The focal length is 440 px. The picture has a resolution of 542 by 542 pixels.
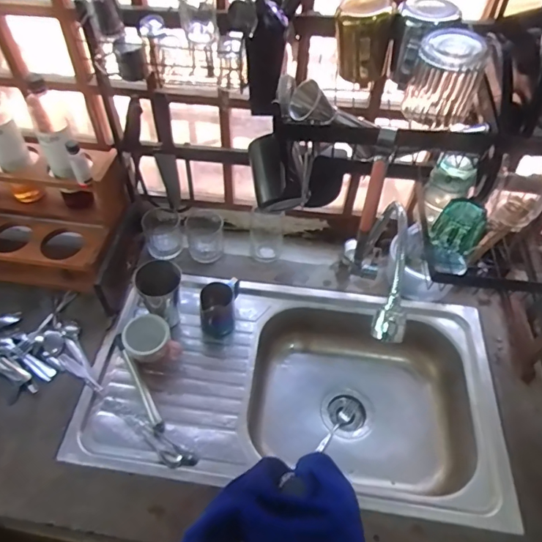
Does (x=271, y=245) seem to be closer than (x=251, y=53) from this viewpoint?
No

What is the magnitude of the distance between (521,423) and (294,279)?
1.672 ft

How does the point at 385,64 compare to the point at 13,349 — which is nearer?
the point at 385,64

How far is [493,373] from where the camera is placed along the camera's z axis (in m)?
0.877

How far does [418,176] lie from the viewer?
839 mm

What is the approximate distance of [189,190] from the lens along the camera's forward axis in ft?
3.279

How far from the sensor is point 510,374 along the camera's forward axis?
0.870 metres

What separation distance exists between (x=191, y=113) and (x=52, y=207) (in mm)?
1338

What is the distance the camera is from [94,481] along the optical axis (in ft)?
2.371

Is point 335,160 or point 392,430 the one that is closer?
point 335,160

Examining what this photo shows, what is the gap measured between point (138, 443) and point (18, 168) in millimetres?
636

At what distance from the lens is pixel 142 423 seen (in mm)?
795

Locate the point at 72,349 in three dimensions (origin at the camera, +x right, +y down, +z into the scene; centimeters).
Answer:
(-39.3, 15.4, 85.1)

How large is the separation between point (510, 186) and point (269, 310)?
0.509 m

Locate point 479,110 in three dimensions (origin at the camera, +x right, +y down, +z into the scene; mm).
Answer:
(255, -197, 563)

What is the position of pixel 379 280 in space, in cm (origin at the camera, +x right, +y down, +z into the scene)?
(23.4, 2.0, 97.5)

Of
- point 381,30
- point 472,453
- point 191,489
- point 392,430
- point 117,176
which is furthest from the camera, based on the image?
point 392,430

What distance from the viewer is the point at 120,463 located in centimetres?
73.9

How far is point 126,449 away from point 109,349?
20.8 centimetres

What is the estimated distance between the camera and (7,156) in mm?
899

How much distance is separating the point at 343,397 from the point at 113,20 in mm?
821

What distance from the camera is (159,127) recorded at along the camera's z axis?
2.792 feet

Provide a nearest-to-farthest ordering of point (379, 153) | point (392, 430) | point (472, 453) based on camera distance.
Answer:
point (379, 153) < point (472, 453) < point (392, 430)
